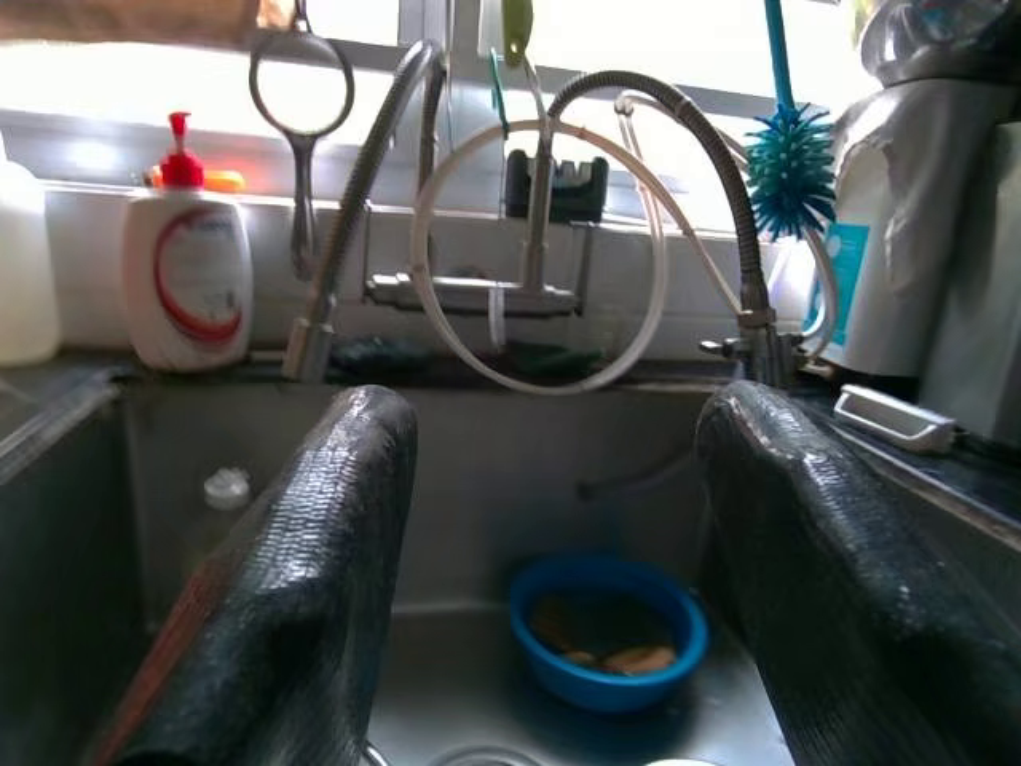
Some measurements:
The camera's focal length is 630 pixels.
Query: Tell me if the blue bowl at (594, 690) is wider than 200 mm. (yes/no)
Result: no
Query: depth of the bottle at (185, 267)
Result: around 460 mm
